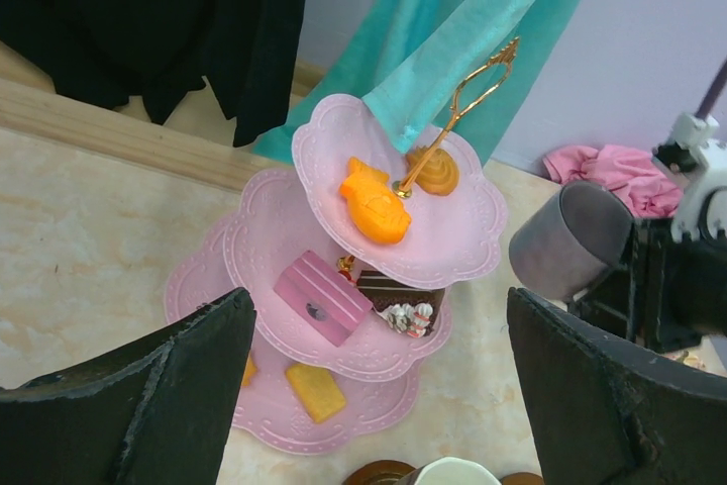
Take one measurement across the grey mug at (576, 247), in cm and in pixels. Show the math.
True size ≈ 7.5 cm
Opposite edges: (539, 209), (602, 274)
Size in the image = sqrt((602 - 539)^2 + (274 - 209)^2) = 91 px
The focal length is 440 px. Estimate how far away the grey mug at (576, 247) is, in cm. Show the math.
Distance from the camera = focal length * true size / size in the image = 440 * 7.5 / 91 = 36.3 cm
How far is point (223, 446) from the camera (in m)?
0.121
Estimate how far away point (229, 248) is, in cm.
30.1
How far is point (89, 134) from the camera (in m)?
0.438
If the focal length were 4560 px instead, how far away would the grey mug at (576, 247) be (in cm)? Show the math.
Distance from the camera = focal length * true size / size in the image = 4560 * 7.5 / 91 = 375.8 cm
